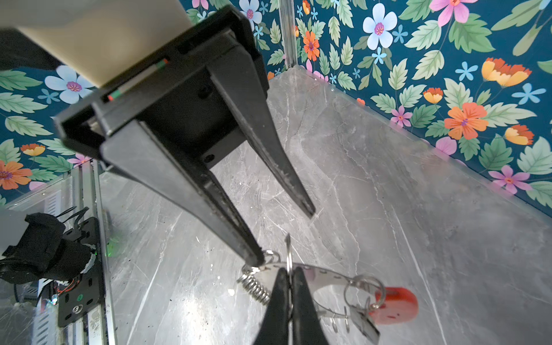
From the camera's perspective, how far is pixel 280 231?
395mm

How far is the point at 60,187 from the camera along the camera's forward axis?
1.734ft

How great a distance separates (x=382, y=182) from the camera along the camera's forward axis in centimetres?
43.0

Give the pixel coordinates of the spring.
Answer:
(256,288)

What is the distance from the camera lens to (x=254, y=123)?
8.9 cm

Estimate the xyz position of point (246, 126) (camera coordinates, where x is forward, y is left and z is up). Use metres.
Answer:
(0.089, 0.019, 0.017)

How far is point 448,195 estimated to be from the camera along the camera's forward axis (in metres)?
0.396

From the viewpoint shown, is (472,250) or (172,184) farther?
(472,250)

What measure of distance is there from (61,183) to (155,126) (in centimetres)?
72.5

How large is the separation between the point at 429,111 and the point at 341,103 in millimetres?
225

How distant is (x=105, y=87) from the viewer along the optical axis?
0.085 m

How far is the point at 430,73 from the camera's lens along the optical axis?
1.371 ft

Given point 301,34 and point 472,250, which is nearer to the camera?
point 472,250

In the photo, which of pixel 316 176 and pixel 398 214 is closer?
pixel 398 214

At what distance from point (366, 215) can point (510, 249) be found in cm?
23.4

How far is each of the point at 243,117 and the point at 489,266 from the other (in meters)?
0.458

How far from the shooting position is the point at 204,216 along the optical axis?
0.081m

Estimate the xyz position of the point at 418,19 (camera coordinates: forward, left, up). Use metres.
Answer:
(0.388, -0.257, 0.278)
